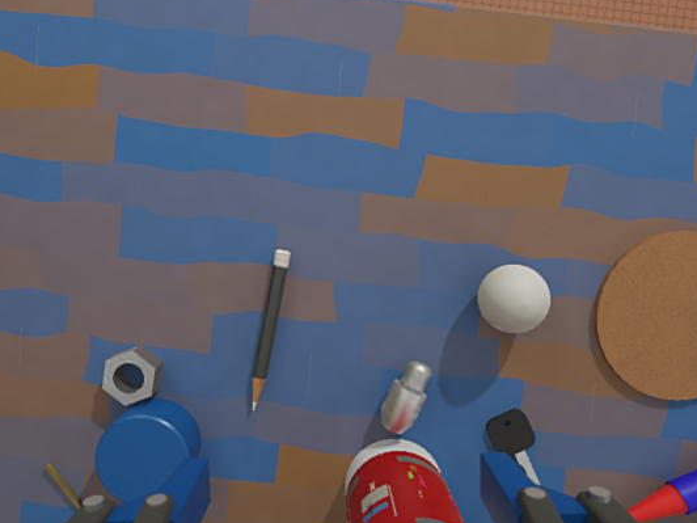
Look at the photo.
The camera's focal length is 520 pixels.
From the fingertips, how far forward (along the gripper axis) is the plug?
Approximately 0.115 m.

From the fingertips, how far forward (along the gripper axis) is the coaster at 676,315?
Approximately 0.133 m.

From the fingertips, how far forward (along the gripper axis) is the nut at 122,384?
Approximately 0.123 m.

